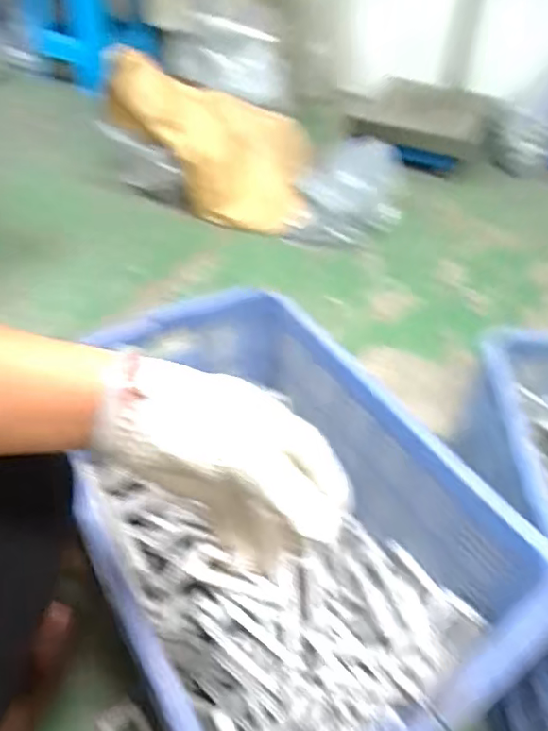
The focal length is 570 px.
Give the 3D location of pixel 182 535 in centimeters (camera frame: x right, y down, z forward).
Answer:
(-11.6, 21.7, 72.6)

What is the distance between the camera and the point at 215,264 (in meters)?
1.364

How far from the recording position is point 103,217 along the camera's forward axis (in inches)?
61.01

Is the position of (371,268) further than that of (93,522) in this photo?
Yes

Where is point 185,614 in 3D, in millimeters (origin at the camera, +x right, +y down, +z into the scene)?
(-107, 302, 691)

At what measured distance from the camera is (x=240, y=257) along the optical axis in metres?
1.359

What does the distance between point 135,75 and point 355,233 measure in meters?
0.672

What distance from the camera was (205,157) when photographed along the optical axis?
4.688ft

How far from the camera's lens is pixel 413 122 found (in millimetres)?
1713

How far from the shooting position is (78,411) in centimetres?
29.2

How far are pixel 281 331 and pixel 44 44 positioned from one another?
1879 millimetres

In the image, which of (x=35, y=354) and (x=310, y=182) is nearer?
(x=35, y=354)

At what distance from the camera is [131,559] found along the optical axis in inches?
25.58

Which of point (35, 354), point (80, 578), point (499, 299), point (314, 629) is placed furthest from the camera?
point (499, 299)

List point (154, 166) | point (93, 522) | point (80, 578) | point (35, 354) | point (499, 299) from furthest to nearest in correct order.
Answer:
point (154, 166) > point (499, 299) > point (80, 578) > point (93, 522) > point (35, 354)

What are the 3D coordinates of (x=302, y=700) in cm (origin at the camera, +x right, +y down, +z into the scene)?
(3.0, 34.3, 58.3)

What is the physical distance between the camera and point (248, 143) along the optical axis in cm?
144.0

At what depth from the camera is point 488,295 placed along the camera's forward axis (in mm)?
1334

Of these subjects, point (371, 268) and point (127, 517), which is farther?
point (371, 268)

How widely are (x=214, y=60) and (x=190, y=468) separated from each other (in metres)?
1.870

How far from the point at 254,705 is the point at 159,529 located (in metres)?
0.233

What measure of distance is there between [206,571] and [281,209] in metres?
1.107

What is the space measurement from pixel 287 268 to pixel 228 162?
1.147 ft
